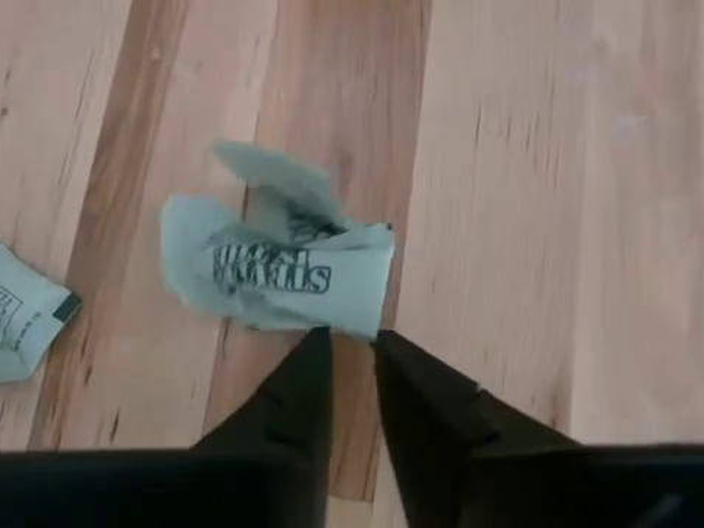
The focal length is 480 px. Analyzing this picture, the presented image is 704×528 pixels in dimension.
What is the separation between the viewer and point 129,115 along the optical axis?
4.95 inches

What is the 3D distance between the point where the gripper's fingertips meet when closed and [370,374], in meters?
0.010

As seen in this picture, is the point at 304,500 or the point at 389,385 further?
the point at 389,385

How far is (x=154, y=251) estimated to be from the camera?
119mm

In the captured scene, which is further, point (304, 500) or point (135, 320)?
point (135, 320)

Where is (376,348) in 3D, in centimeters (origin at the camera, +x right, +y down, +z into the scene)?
(0.5, 1.8, 10.1)

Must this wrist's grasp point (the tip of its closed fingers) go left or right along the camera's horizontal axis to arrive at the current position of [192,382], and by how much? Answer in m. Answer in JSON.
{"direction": "left", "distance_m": 0.040}

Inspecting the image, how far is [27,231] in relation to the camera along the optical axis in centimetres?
11.9

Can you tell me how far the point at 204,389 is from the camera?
0.113 m

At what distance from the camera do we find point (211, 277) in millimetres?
114

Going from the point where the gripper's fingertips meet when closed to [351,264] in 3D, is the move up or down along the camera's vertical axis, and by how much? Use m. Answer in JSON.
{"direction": "up", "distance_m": 0.019}

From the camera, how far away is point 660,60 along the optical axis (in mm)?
132

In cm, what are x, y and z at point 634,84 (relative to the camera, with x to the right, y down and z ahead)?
(7.3, -4.7, 13.1)

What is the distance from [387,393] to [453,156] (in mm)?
66

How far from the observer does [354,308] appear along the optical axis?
10.8cm

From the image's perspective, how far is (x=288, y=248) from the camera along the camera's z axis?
114mm

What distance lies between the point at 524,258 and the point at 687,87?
64mm

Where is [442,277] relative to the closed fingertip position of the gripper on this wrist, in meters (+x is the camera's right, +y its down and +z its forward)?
(0.021, -0.015, 0.010)

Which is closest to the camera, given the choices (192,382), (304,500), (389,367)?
(304,500)

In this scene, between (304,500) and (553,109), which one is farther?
(553,109)

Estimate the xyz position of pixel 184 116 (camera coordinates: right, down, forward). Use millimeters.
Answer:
(-46, -40, 126)

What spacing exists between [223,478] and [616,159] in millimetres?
127

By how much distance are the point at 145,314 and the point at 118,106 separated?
59mm

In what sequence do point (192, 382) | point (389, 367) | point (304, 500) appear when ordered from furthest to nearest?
point (192, 382) > point (389, 367) > point (304, 500)

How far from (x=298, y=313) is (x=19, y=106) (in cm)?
10.0

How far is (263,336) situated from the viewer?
4.57 inches
